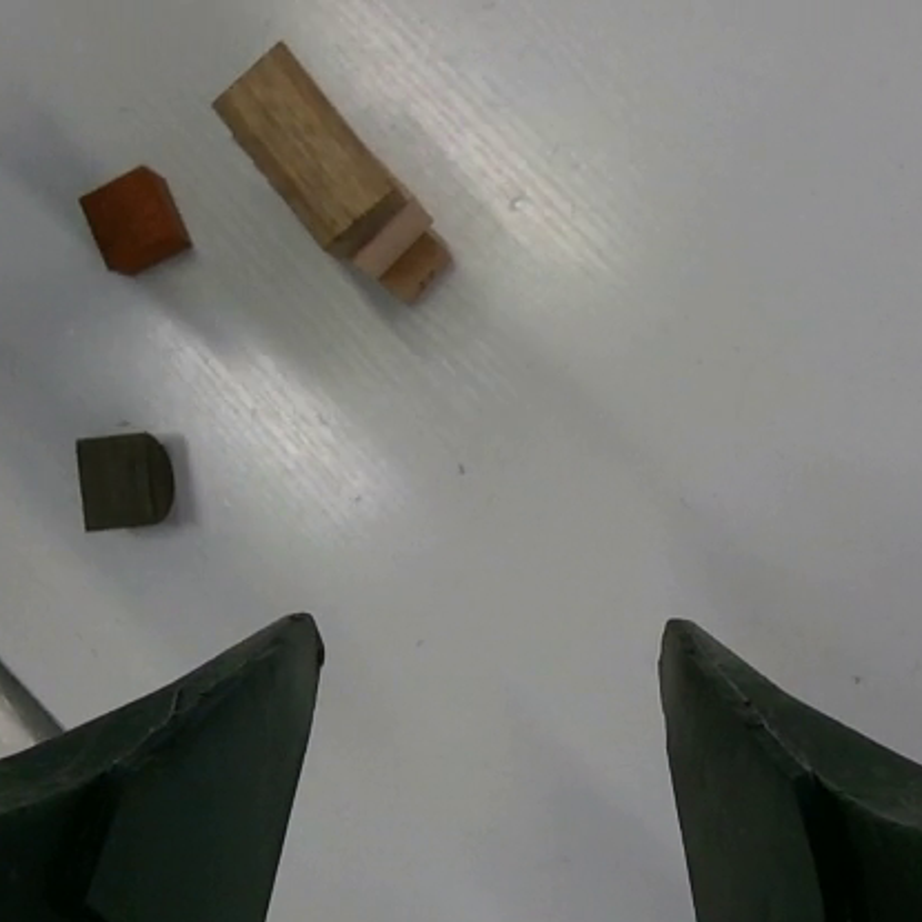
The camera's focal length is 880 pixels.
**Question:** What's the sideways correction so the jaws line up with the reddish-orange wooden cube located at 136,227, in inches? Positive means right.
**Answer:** -5.4

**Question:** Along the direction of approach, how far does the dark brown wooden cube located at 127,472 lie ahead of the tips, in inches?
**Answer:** 5.6

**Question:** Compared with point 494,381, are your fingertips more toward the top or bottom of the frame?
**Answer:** bottom

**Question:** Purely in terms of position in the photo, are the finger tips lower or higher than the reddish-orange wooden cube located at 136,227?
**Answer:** lower

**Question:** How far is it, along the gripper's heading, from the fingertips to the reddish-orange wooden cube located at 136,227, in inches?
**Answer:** 8.2

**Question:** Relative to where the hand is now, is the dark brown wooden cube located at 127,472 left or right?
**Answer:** left

